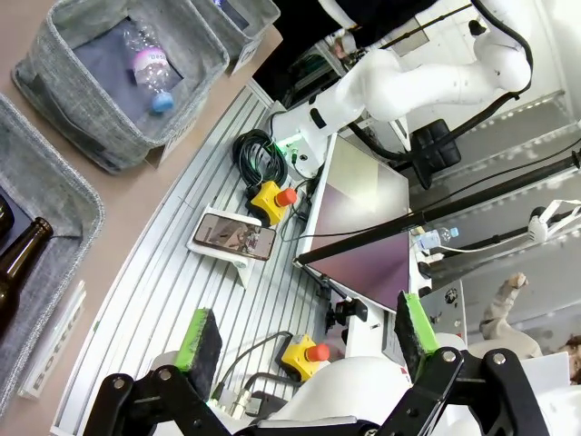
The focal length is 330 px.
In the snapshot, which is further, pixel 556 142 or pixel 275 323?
pixel 556 142

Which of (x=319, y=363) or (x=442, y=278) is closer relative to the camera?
(x=319, y=363)

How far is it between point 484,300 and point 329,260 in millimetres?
2330

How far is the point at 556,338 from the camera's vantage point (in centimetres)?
177.3

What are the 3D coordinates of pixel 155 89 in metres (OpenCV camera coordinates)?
(-0.204, -0.202, 0.440)

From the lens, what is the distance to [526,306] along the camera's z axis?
2099mm

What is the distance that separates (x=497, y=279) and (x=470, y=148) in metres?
1.537

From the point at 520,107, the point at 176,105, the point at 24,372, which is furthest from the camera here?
the point at 520,107

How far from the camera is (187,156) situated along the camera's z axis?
19.07 inches

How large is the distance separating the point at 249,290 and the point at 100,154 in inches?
16.80

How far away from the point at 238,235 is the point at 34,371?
44.8 centimetres

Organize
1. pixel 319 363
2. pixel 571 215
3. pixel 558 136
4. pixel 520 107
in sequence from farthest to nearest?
pixel 520 107 > pixel 558 136 > pixel 571 215 > pixel 319 363

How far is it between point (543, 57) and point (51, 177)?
156.57 inches

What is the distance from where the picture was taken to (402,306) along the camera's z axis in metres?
0.127

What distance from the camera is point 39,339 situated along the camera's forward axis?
21.0 centimetres

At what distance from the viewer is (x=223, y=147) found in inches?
29.78

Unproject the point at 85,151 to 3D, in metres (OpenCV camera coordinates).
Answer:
(-0.248, -0.087, 0.338)

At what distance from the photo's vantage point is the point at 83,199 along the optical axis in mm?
288

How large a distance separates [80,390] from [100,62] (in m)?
0.472

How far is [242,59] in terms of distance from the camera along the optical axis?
635mm

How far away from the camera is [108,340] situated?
42.0cm

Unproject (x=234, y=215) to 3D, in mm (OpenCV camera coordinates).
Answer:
(-112, -15, 646)
